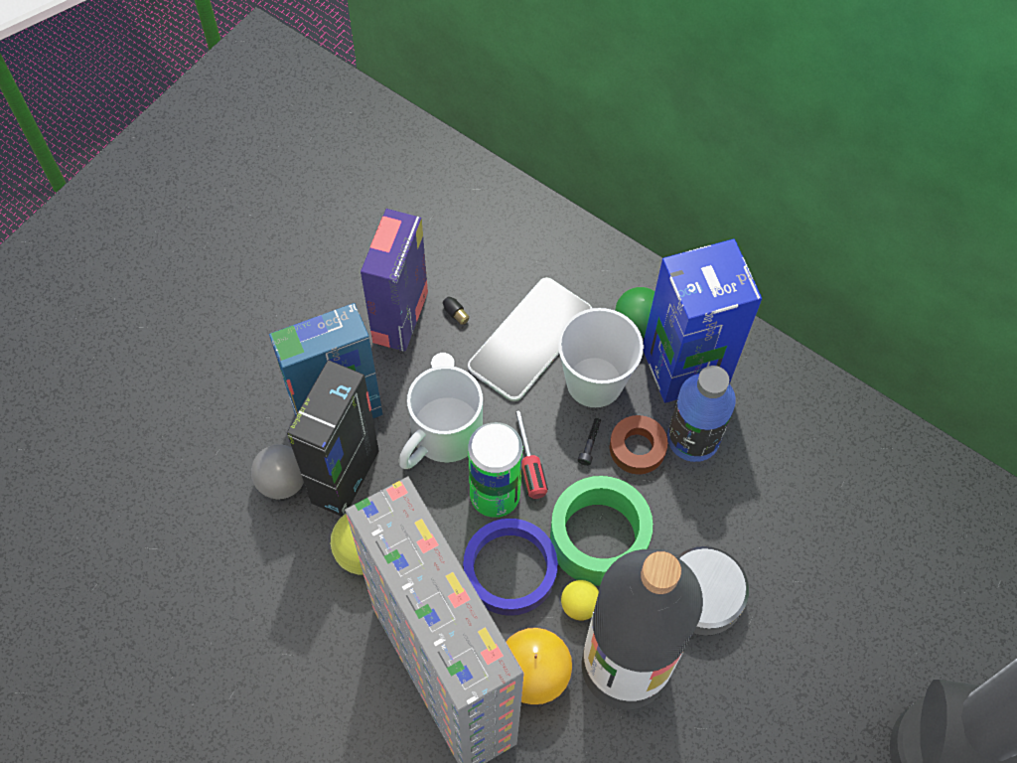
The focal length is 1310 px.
Query: How far is the bottle at column 701, row 414 from me, looking through this camera? Tell me briefly.
Result: I'd say 4.3 feet.
Query: How far does the mug at column 442, row 410 sit from the point at column 105, row 275? Tell me briefly.
Result: About 1.4 feet.
Query: Quick check: how far is the plug at column 455, row 310 from the bottle at column 701, row 414? Tell me briefly.
Result: Roughly 1.0 feet.
Query: Tell me how far into the scene the box at column 395, row 279 sits, measured from the camera. Tell me briefly.
Result: It's about 4.3 feet away.
Query: does the camera sit more than 3 feet from the plug at column 455, row 310
Result: Yes
Query: Checking: how far is the point at column 819, row 58 from my camera right now? Tell me briefly.
Result: Its depth is about 4.5 feet.
Query: Give an estimate of the distance between the box at column 395, row 279 and the point at column 919, row 724. Tell me briefly.
Result: It's about 2.2 feet.
Query: Is the mug at column 442, row 410 at less than 8 feet from the camera?
Result: Yes
